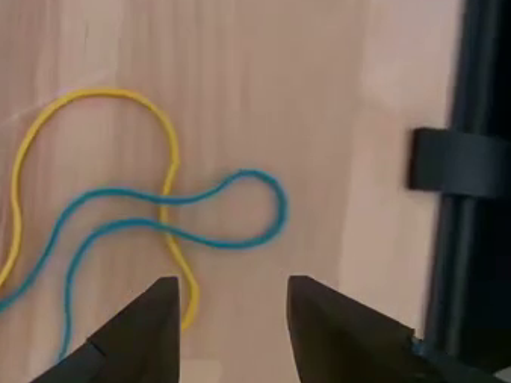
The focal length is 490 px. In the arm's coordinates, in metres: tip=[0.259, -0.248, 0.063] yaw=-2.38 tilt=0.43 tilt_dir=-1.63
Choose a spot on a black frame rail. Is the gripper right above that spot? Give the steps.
Black frame rail: at (454, 167)
Where the gripper would land: (153, 262)
Gap right in the picture ≈ 0.120 m
Gap up in the picture ≈ 0.033 m
Picture right, in the arm's axes = (cos(yaw), sin(yaw)) = (cos(-2.38), sin(-2.38)) = (-0.724, -0.690)
Picture up, in the arm's axes = (-sin(yaw), cos(yaw)) = (0.690, -0.724)
Move = gap right · picture right + gap up · picture up = 0.120 · (-0.724, -0.690) + 0.033 · (0.690, -0.724) = (-0.064, -0.107) m
Target = tip + move = (0.259, -0.248) + (-0.064, -0.107) = (0.195, -0.355) m
Length of the move = √((-0.064)² + (-0.107)²) = 0.125 m
Lined up (within 0.02 m)? 0.125 ≥ 0.02, so no
